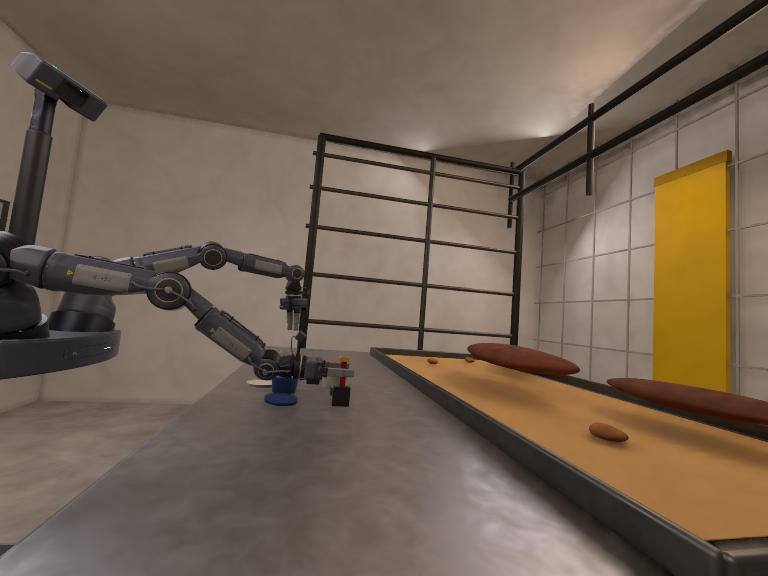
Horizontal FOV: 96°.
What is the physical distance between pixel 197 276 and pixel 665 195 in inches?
169.33

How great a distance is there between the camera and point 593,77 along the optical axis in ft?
8.62

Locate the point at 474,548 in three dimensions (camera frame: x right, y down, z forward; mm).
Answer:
(109, 313, 418)

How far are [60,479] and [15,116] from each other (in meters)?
2.75

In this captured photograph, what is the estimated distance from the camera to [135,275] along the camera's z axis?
0.82m

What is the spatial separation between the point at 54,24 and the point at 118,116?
105.9 cm

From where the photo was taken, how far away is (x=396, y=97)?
10.020 feet

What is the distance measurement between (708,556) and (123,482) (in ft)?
2.39

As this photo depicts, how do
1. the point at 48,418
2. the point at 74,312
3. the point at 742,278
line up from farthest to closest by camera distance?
the point at 48,418, the point at 742,278, the point at 74,312

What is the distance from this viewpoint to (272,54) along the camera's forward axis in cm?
265.6

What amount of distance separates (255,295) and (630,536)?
3664 millimetres

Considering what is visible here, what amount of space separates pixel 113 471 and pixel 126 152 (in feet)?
13.33

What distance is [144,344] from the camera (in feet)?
11.31

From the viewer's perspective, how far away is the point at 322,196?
3912 millimetres

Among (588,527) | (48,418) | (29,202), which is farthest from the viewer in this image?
(48,418)

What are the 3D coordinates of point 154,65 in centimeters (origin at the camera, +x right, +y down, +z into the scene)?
(-190.5, -184.7, 289.0)

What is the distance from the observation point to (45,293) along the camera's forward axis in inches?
126.14

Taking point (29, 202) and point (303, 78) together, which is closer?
point (29, 202)

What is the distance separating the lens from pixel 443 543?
42.3 centimetres

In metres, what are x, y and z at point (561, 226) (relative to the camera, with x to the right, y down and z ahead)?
(2.104, -0.729, 4.128)

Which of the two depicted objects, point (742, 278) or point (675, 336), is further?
point (675, 336)

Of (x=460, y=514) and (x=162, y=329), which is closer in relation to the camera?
(x=460, y=514)

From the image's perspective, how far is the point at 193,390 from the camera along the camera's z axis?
3512 mm
